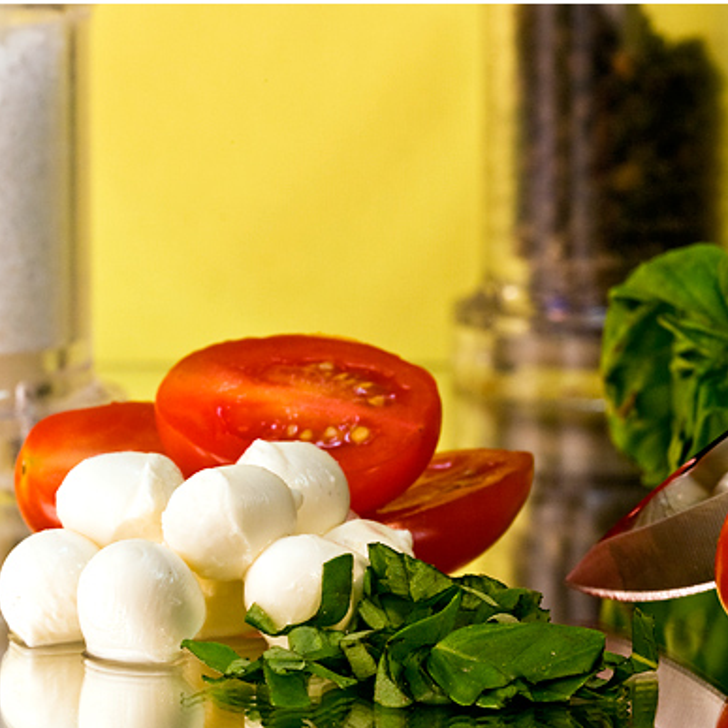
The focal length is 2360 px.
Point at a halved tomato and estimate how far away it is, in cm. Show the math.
Pixel: (303, 407)
Edge pixels: (160, 392), (439, 422)
Size in the image = √((439 - 160)² + (422 - 392)²) = 281 px
True size ≈ 6.0 cm
Distance from the camera = focal length × true size / size in the image = 2360 × 6.0 / 281 = 50.4 cm
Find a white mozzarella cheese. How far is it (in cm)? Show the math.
Pixel: (228, 518)
Edge pixels: (168, 544), (290, 490)
Size in the image = √((290 - 168)² + (544 - 490)²) = 133 px
True size ≈ 2.5 cm
Distance from the camera = focal length × true size / size in the image = 2360 × 2.5 / 133 = 44.4 cm
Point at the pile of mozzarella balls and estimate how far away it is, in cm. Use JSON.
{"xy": [183, 550], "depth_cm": 43.6}
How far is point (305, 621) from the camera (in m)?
0.423
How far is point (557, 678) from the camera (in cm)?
41.1
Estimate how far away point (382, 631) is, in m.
0.419
